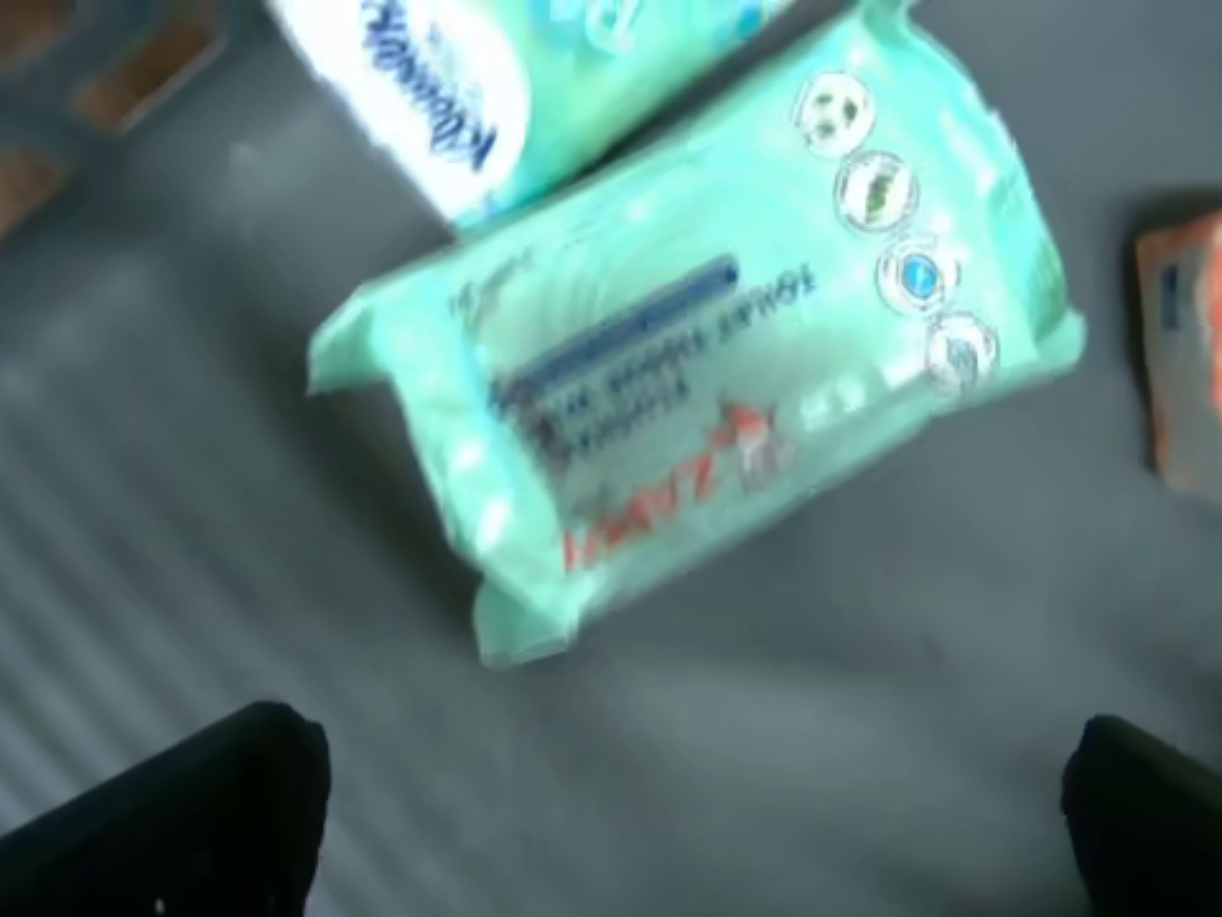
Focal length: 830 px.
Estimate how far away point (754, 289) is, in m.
0.141
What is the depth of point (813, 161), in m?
0.140
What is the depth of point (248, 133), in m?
0.156
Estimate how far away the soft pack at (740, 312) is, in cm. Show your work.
Actual size: about 12.2 cm
Edge pixels: (432, 491), (1020, 151)
Size in pixels = sqrt((1020 - 432)^2 + (491 - 151)^2) = 679 px
Distance = focal length * actual size / size in pixels = 830 * 12.2 / 679 = 14.9 cm
